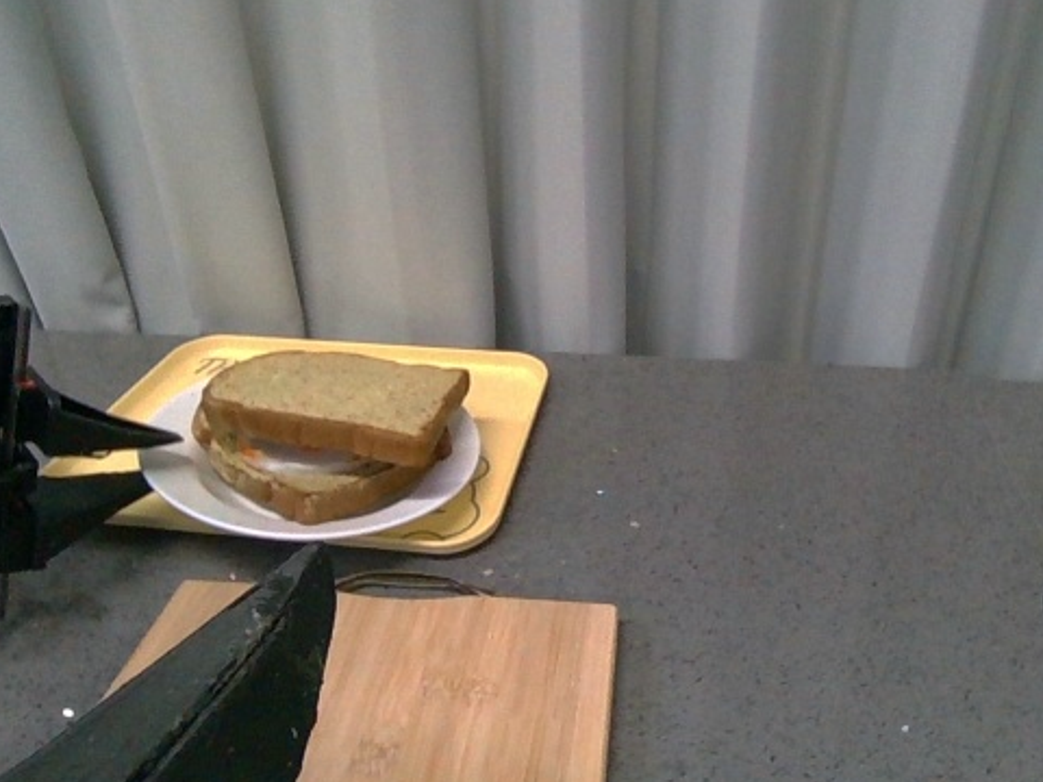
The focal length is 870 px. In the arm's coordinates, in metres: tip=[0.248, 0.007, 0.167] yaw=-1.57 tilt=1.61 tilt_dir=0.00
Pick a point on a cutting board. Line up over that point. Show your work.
Cutting board: pixel (457, 750)
Going straight down, the gripper lands: below the image
Error right in the image: about -0.078 m
Error up in the image: about 0.175 m
Image right, in the arm's axes = (cos(yaw), sin(yaw)) = (cos(-1.57), sin(-1.57)) = (0.001, -1.000)
Image up, in the arm's axes = (-sin(yaw), cos(yaw)) = (1.000, 0.001)
Move = error right * image right + error up * image up = -0.078 * (0.001, -1.000) + 0.175 * (1.000, 0.001) = (0.175, 0.078) m
New position = tip + move = (0.248, 0.007) + (0.175, 0.078) = (0.423, 0.085) m
Distance to move = sqrt(0.175^2 + 0.078^2) = 0.192 m
Lined up to begin with (within 0.02 m)? 0.192 >= 0.02, so no
